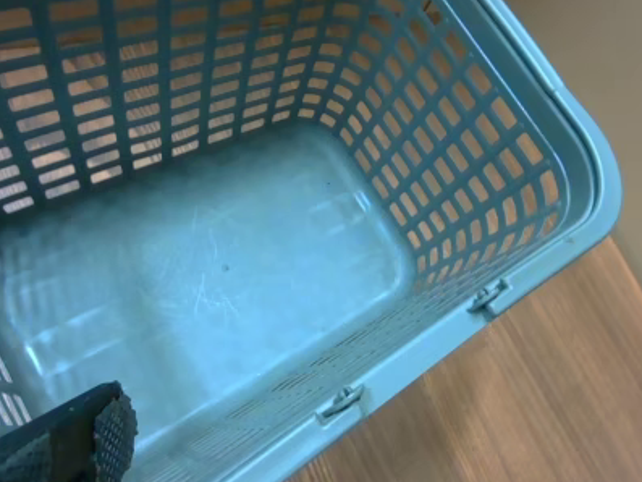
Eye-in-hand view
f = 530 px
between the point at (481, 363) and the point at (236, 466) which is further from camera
the point at (481, 363)
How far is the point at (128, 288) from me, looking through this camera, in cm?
47.8 cm
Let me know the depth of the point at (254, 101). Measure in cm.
51.0 cm
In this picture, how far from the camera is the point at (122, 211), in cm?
50.0 cm
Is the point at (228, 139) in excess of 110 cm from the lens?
no
